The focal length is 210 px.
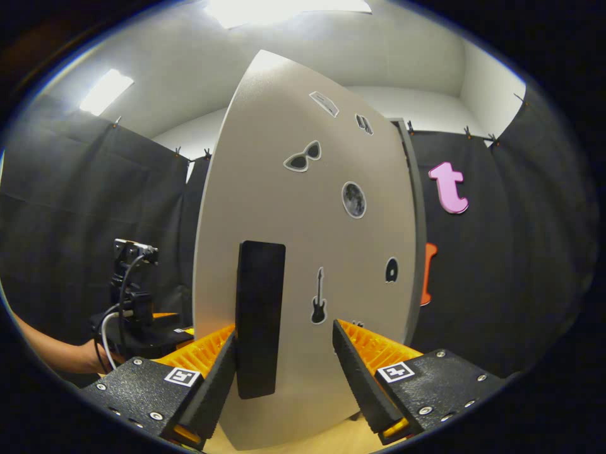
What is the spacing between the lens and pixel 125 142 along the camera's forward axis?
2.445 ft

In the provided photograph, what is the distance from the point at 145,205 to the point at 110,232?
0.28 m

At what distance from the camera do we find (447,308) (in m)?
0.68

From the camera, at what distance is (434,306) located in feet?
2.33

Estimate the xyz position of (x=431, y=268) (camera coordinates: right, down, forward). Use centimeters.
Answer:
(58.2, 20.6, 76.0)

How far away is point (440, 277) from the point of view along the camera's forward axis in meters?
0.73

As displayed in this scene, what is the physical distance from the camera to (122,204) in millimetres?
790

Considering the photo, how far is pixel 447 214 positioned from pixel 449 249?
183 millimetres

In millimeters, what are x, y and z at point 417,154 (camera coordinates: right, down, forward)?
(616, -433, 887)

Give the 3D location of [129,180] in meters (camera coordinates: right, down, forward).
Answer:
(-1.016, -0.328, 0.843)

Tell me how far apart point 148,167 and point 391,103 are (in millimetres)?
2019

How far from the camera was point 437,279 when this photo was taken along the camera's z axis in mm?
737

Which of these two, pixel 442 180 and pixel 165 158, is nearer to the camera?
pixel 442 180

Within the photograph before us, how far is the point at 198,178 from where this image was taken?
1.27 m

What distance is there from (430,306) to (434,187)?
0.63 metres

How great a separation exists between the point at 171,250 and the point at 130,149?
30.58 inches

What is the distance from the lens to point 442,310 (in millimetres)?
689

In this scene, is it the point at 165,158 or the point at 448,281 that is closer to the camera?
the point at 448,281

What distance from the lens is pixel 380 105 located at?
4.672 ft

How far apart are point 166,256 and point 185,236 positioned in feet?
0.65
